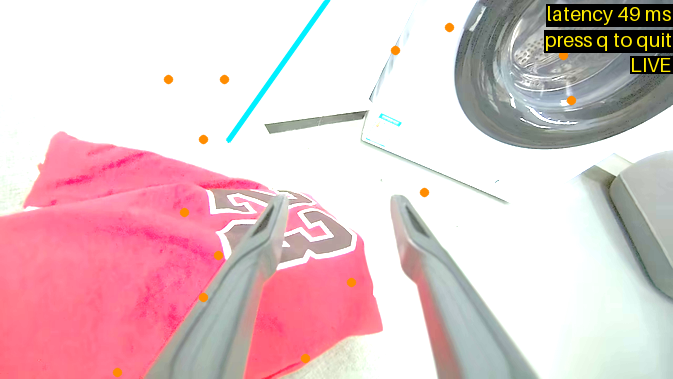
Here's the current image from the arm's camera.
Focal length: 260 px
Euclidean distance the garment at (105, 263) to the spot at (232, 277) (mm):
95
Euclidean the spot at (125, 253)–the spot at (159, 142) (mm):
114
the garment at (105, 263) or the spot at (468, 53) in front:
garment at (105, 263)
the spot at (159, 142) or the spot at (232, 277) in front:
spot at (232, 277)
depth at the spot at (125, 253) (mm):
123
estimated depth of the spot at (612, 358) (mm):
743
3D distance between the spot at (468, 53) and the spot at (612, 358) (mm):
1033
